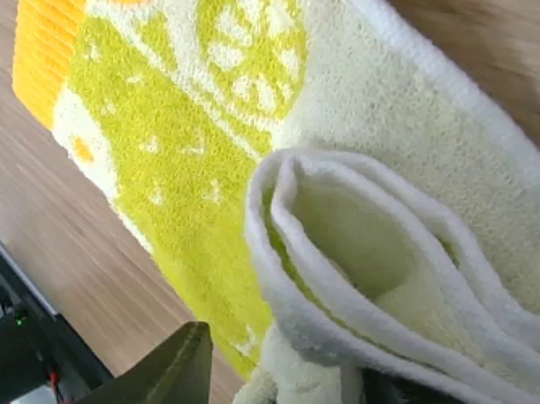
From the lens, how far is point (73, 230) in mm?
341

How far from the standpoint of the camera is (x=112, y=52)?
0.540ft

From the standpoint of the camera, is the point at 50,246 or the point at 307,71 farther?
the point at 50,246

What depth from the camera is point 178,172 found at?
169 mm

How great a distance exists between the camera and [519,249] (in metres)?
0.10

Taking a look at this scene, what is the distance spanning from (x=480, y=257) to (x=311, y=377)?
0.06 m

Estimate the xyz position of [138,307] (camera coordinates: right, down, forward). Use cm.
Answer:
(-6.3, 5.1, 30.3)

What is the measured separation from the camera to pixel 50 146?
12.43 inches

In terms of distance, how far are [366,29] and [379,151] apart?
20mm

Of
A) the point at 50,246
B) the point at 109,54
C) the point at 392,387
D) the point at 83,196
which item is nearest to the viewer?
the point at 392,387

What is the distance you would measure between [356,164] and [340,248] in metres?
0.02

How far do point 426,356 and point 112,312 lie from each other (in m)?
0.27

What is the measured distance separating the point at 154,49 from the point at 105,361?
11.33 inches

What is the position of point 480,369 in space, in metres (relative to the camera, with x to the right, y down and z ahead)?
(0.034, 0.027, 0.098)

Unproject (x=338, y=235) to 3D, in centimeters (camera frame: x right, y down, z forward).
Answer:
(1.3, 0.6, 11.7)

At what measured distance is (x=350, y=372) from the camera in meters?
0.13

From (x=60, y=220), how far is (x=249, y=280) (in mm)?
215

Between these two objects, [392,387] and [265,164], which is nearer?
[392,387]

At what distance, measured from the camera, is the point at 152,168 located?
0.18 metres

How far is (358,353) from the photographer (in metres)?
0.10

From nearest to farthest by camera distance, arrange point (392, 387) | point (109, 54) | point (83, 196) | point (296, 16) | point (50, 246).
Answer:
point (392, 387), point (296, 16), point (109, 54), point (83, 196), point (50, 246)

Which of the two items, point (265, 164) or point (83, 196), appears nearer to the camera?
point (265, 164)

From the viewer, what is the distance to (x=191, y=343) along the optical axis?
0.12 meters
